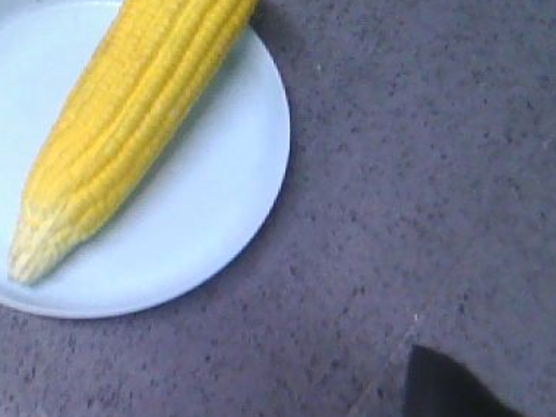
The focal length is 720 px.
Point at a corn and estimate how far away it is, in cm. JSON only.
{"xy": [171, 37], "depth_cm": 30.6}
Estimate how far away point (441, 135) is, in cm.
35.6
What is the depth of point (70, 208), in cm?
30.5
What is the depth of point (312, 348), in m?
0.321
